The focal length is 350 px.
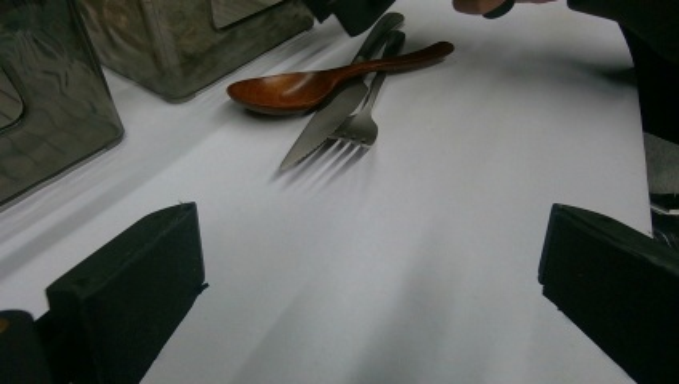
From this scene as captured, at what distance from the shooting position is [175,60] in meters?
0.187

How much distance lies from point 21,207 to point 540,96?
328 mm

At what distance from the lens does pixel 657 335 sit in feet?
0.197

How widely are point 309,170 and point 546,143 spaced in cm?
16.2

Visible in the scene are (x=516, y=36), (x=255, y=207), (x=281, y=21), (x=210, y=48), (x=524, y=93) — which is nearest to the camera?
(x=255, y=207)

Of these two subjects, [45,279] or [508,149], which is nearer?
[45,279]

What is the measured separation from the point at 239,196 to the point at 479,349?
4.86 inches

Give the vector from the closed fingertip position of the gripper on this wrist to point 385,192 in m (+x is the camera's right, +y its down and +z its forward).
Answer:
(0.014, -0.007, 0.068)

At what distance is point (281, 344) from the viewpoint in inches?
4.96

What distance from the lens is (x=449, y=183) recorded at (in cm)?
19.3

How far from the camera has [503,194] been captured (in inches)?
7.59

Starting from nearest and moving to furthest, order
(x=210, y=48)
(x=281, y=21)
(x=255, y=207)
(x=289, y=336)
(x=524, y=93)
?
1. (x=289, y=336)
2. (x=255, y=207)
3. (x=210, y=48)
4. (x=281, y=21)
5. (x=524, y=93)

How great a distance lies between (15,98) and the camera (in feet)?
0.428

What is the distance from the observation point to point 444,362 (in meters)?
0.129

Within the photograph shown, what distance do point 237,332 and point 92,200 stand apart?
0.093m

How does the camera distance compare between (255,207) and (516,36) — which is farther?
(516,36)

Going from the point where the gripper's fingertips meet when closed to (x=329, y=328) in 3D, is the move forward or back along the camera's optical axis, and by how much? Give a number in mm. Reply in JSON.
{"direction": "forward", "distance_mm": 19}

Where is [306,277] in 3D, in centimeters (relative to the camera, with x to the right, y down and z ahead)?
(-1.4, 3.6, 14.5)

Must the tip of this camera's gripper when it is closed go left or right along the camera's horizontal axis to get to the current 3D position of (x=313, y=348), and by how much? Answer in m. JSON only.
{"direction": "left", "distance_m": 0.019}

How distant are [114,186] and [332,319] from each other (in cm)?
11.8

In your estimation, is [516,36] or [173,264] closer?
[173,264]

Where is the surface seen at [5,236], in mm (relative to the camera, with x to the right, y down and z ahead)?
(-134, 18, 139)

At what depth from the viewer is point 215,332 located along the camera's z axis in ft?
0.412

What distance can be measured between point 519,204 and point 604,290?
0.132m

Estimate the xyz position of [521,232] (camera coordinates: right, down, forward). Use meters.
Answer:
(0.092, 0.021, 0.176)

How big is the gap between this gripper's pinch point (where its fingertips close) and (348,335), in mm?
50

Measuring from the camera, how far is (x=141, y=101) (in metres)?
0.203
